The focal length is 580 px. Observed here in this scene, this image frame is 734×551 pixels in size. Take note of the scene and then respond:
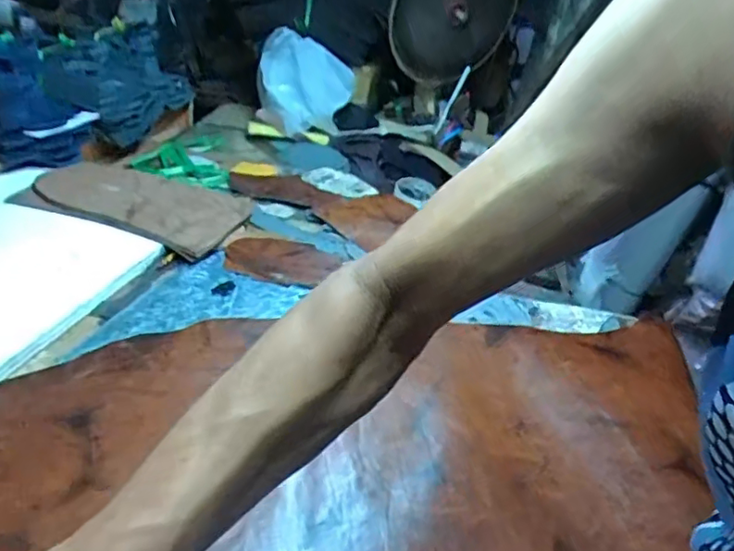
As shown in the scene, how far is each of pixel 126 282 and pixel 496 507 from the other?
50.2 centimetres

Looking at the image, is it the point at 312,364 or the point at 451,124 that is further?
the point at 451,124

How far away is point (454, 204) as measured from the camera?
1.028ft

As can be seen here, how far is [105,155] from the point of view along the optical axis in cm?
105.4

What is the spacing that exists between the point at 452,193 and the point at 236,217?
623 millimetres

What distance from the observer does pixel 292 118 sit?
4.546 feet

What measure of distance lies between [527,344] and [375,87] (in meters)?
1.048

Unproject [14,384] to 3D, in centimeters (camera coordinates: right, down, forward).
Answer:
(-33.4, 10.4, 54.9)

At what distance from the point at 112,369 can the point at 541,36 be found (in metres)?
1.608

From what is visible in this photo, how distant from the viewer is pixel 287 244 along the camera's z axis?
2.815 ft

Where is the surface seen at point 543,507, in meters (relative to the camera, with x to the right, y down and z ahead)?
(0.148, 0.194, 0.491)

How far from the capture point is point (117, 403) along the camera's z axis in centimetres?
53.9

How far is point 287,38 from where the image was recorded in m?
1.359

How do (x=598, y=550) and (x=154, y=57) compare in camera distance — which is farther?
(x=154, y=57)

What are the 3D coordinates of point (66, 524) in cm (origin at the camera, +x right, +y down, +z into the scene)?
(-22.5, 18.6, 43.3)

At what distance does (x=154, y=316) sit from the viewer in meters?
0.677

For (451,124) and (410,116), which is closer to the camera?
(451,124)

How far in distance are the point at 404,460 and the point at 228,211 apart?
52.1 cm

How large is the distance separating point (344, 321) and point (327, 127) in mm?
1132

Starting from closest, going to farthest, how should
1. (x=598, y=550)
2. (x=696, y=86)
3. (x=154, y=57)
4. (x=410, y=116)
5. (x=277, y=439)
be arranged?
(x=696, y=86)
(x=277, y=439)
(x=598, y=550)
(x=154, y=57)
(x=410, y=116)

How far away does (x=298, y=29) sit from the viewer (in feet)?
4.451

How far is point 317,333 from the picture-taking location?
1.070 feet

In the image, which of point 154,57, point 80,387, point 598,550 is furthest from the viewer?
point 154,57
